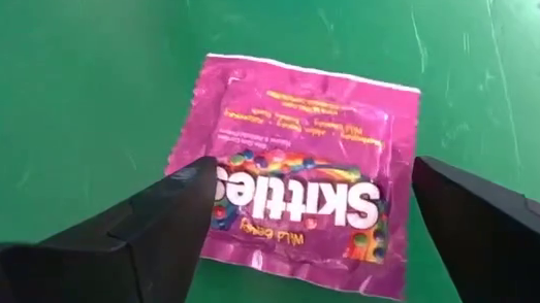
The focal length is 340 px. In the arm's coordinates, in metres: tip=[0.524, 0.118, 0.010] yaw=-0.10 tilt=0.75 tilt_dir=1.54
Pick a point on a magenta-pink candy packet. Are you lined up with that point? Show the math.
Magenta-pink candy packet: at (309, 176)
Spot straight below the gripper: (323, 175)
Error right in the picture ~ -0.005 m
Error up in the picture ~ -0.002 m
Picture right, in the arm's axes = (cos(yaw), sin(yaw)) = (cos(-0.10), sin(-0.10)) = (0.995, -0.100)
Picture up, in the arm's axes = (-sin(yaw), cos(yaw)) = (0.100, 0.995)
Move = error right * picture right + error up * picture up = -0.005 * (0.995, -0.100) + (-0.002) * (0.100, 0.995) = (-0.005, -0.001) m
Target = tip + move = (0.524, 0.118) + (-0.005, -0.001) = (0.519, 0.117) m
Length of the move = sqrt((-0.005)**2 + (-0.001)**2) = 0.005 m
Lined up (within 0.02 m)? 0.005 < 0.02, so yes
